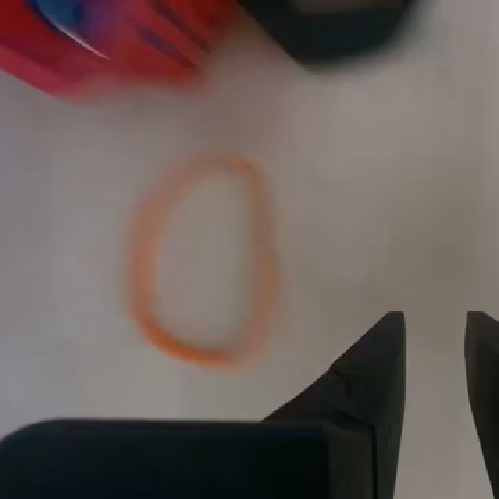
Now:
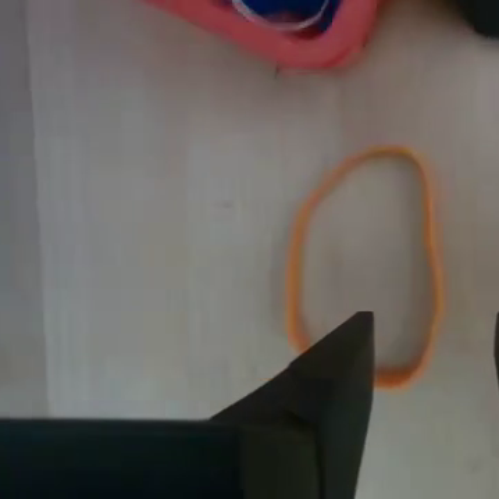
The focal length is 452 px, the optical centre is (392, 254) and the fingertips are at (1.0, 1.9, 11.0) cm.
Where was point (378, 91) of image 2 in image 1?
[214, 107]
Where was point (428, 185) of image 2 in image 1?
[262, 191]
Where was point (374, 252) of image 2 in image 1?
[215, 252]
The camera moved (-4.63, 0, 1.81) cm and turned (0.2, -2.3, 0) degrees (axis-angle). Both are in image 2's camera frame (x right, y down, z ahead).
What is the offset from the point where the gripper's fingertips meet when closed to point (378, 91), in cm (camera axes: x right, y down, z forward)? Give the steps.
In image 1: (214, 107)
Lens distortion: small
With the camera's turn undone = (214, 107) rotated by (-0.2, 2.3, 0) degrees = (235, 111)
Parallax in x = 235 - 378 = -143 px
Pixels from centre = 235 - 392 = -157 px
Depth = (focal length × move right - pixels from centre × move ahead) / parallax = (452 × (-4.63) - (-157) × 1.81) / (-143) = (-2092.76 - (-284.17)) / (-143) = -1808.59 / (-143) = 12.6 cm
Right of the camera = (x - centre x) × depth / focal length = (378 - 392) × 12.6 / 452 = -0.4 cm
Down from the camera = (y - centre y) × depth / focal length = (91 - 254) × 12.6 / 452 = -4.5 cm
From the fingertips = (right, down, depth) - fingertips = (-0.4, -4.5, 12.6) - (1.0, 1.9, 11.0) = (-1.4, -6.4, 1.6) cm
Between the fingers? no
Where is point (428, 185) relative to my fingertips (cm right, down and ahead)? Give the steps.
In image 1: (262, 191)
Lens distortion: small
With the camera's turn undone = (262, 191) rotated by (-0.2, 2.3, 0) degrees = (281, 193)
Parallax in x = 281 - 428 = -147 px
Pixels from centre = 281 - 392 = -111 px
Depth = (focal length × move right - pixels from centre × move ahead) / parallax = (452 × (-4.63) - (-111) × 1.81) / (-147) = (-2092.76 - (-200.91)) / (-147) = -1891.85 / (-147) = 12.9 cm
Right of the camera = (x - centre x) × depth / focal length = (428 - 392) × 12.9 / 452 = 1.0 cm
Down from the camera = (y - centre y) × depth / focal length = (185 - 254) × 12.9 / 452 = -2.0 cm
From the fingertips = (right, down, depth) - fingertips = (1.0, -2.0, 12.9) - (1.0, 1.9, 11.0) = (0.0, -3.9, 1.9) cm
Between the fingers? no
